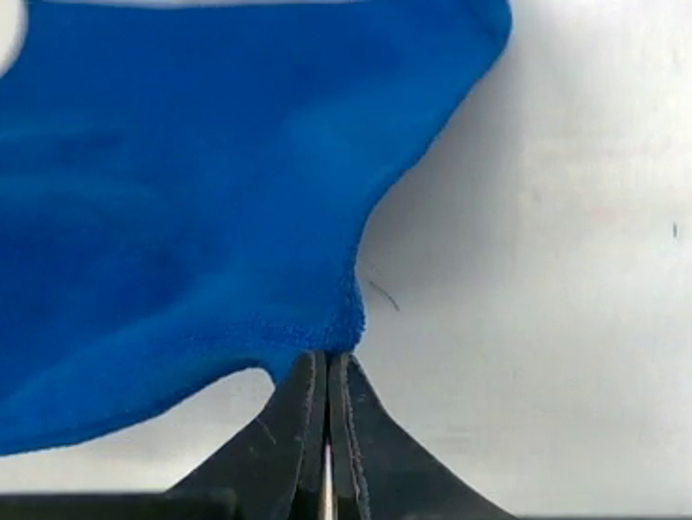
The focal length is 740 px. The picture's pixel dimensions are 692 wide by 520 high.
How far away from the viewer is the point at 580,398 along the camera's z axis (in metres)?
0.342

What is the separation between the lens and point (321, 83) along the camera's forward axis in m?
0.360

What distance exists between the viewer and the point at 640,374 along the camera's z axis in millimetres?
335

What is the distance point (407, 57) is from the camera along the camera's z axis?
1.173 ft

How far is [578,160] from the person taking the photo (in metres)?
0.349

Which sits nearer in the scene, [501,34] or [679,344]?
[679,344]

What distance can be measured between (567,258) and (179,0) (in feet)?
0.817

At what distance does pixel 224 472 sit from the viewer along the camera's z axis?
87 millimetres

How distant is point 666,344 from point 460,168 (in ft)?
0.413

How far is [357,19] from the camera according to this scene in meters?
0.371

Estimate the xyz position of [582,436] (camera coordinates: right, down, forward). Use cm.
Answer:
(10.9, 8.2, 34.0)

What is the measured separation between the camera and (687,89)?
338mm

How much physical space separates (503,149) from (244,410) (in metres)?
0.187

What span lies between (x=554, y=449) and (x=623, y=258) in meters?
0.094

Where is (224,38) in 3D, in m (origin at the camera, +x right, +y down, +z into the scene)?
(-0.063, -0.114, 0.383)

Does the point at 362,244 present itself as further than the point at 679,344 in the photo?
Yes

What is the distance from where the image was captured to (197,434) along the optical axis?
39.4cm

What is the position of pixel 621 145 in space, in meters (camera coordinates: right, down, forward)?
(0.127, -0.053, 0.344)

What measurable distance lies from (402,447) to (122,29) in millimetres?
365

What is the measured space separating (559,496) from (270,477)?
291 millimetres

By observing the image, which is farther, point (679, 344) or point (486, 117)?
point (486, 117)
